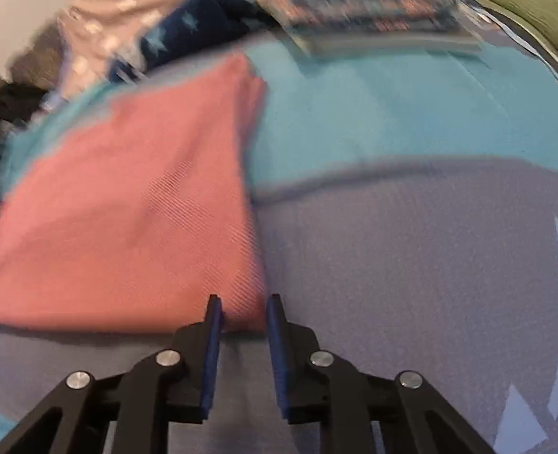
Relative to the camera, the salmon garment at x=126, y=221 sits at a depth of 18.0 centimeters.
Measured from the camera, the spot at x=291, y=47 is 28.6 centimeters away.
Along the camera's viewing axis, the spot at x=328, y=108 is 20.1 centimeters out.
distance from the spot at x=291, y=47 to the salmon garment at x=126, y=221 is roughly 25.4 centimeters
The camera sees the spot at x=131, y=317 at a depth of 13.6 centimeters.
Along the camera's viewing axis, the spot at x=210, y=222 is 15.7 centimeters out.
